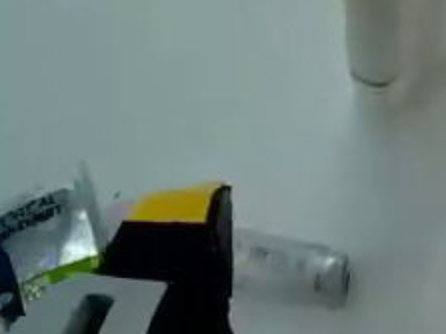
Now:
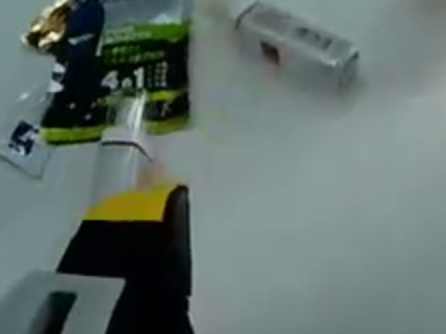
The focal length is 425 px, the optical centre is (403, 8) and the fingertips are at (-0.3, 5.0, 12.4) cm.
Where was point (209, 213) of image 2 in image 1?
out of view
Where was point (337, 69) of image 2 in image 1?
[324, 279]
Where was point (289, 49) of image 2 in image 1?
[252, 279]
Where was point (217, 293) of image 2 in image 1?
out of view
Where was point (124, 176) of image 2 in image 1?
out of view
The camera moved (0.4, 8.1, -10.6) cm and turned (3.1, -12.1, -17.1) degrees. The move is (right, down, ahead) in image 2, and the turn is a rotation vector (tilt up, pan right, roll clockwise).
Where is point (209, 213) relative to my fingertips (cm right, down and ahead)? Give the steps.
Same point in image 1: out of view, so can't triangulate
Depth by eye: about 19.1 cm
Right of the camera: about -10.5 cm
Down from the camera: about 10.9 cm
Offset = (right, down, depth) - fingertips = (-10.5, 10.9, 19.1) - (-0.3, 5.0, 12.4) = (-10.2, 5.9, 6.7) cm
Would closing now pinch that exact spot? no
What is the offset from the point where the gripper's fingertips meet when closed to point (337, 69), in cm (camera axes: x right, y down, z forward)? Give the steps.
Same point in image 1: (324, 279)
Lens distortion: too large to triangulate
Depth by eye: about 25.4 cm
Right of the camera: about -4.1 cm
Down from the camera: about 3.6 cm
Offset = (right, down, depth) - fingertips = (-4.1, 3.6, 25.4) - (-0.3, 5.0, 12.4) = (-3.8, -1.4, 13.0) cm
Would closing now pinch that exact spot? no
